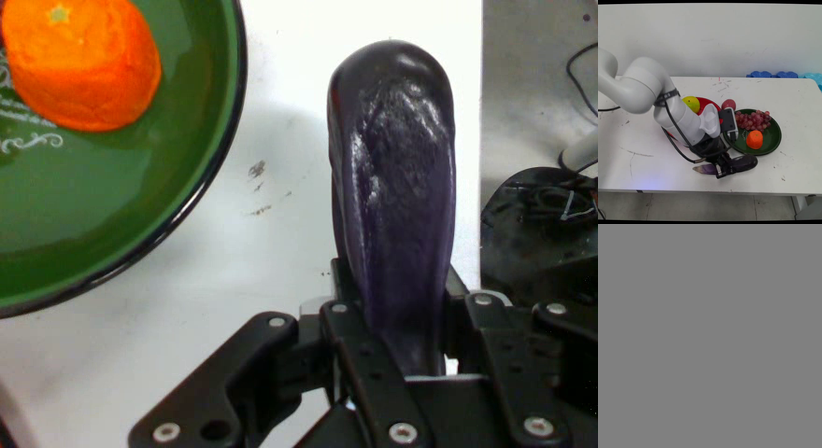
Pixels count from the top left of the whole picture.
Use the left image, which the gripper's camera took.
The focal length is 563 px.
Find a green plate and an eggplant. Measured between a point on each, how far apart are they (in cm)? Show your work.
Green plate: at (139, 252), depth ≈ 22.8 cm
Eggplant: at (398, 204), depth ≈ 16.2 cm
Offset in the image plane ≈ 9.4 cm
Depth offset = 22.8 − 16.2 = 6.6 cm
Distance = √(offset in the image plane² + depth offset²) = √(9.4² + 6.6²) = 11.5 cm
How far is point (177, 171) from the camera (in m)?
0.25
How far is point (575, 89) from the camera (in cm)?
88.3
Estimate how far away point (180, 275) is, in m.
0.25
